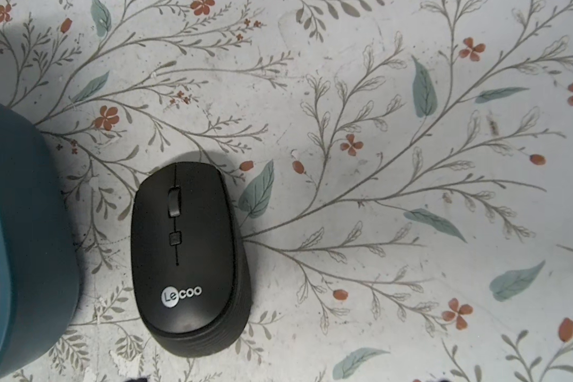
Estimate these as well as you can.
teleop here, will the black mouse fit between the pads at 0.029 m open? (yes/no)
no

